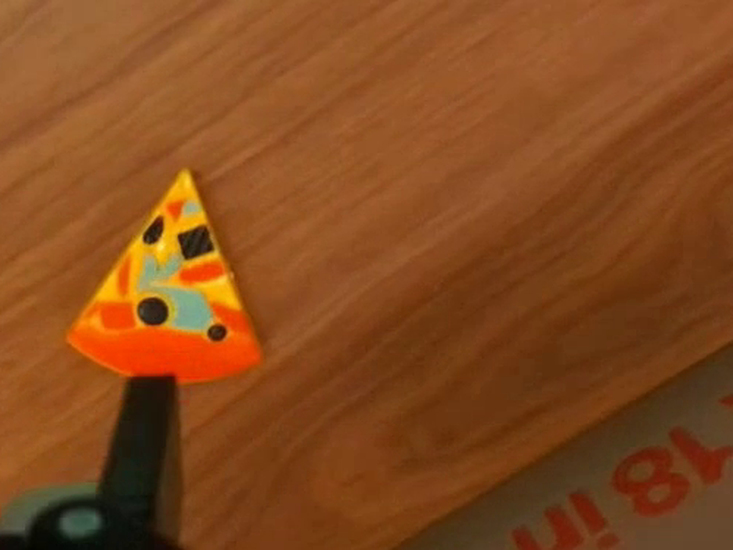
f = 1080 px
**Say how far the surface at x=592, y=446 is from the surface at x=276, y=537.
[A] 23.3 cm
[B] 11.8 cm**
[B] 11.8 cm

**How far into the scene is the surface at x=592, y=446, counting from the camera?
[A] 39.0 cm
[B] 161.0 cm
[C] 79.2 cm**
[A] 39.0 cm

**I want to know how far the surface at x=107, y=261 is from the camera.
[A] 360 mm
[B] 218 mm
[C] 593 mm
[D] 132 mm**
[A] 360 mm

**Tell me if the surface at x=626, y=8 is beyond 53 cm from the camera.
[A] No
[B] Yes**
[A] No

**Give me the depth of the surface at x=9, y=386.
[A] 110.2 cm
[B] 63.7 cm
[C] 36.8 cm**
[C] 36.8 cm

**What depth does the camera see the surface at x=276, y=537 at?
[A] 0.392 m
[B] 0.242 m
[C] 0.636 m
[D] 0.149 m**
[A] 0.392 m

